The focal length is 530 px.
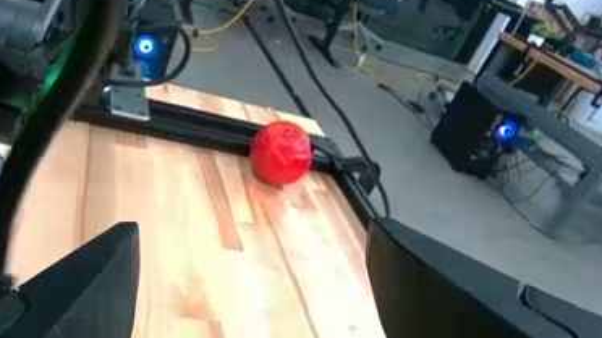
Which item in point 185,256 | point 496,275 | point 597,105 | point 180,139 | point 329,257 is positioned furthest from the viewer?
point 597,105

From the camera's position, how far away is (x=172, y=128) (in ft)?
2.22

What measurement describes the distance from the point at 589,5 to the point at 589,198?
79.40 inches

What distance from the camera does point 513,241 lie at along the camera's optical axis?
2.99 m

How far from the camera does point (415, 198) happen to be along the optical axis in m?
2.98

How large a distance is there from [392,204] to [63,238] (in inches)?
96.80

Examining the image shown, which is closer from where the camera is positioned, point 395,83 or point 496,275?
point 496,275

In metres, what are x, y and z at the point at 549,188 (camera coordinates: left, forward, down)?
(-1.551, 3.627, 0.121)

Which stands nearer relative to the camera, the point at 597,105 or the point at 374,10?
the point at 597,105

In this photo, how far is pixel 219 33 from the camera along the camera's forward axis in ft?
13.71

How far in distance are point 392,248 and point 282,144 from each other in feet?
1.85

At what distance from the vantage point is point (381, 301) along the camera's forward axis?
10.5 cm

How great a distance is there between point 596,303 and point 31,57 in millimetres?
3062

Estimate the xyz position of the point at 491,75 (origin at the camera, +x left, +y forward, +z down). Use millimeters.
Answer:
(-1275, 3832, -644)

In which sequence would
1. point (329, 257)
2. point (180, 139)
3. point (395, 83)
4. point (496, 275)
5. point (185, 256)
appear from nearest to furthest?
point (496, 275), point (185, 256), point (329, 257), point (180, 139), point (395, 83)

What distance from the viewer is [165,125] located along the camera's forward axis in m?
0.68

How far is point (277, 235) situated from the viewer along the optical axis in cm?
59.4

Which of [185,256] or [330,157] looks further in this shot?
[330,157]

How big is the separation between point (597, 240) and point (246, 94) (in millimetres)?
2306

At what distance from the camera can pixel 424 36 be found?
5713 mm

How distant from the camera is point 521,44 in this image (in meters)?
3.63

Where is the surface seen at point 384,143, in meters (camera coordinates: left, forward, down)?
(-0.519, 3.530, -0.169)

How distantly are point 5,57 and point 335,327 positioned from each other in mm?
409
